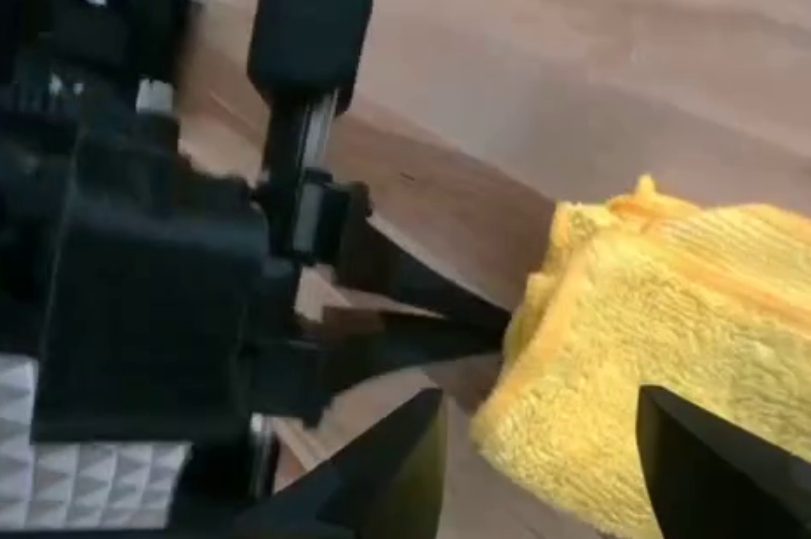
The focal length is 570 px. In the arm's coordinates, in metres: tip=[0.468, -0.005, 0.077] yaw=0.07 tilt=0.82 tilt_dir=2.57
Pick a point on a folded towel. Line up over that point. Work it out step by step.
Folded towel: at (763, 374)
Going straight down, the gripper lands at: (698, 397)
Offset right in the image ~ 0.023 m
Offset up in the image ~ 0.007 m
Image right, in the arm's axes = (cos(yaw), sin(yaw)) = (cos(0.07), sin(0.07)) = (0.998, 0.070)
Image up, in the arm's axes = (-sin(yaw), cos(yaw)) = (-0.070, 0.998)
Move = offset right * image right + offset up * image up = 0.023 * (0.998, 0.070) + 0.007 * (-0.070, 0.998) = (0.022, 0.009) m
Goal = tip + move = (0.468, -0.005) + (0.022, 0.009) = (0.490, 0.004) m
Length of the move = sqrt(0.022**2 + 0.009**2) = 0.024 m
Lined up to begin with (within 0.02 m)? 0.024 >= 0.02, so no
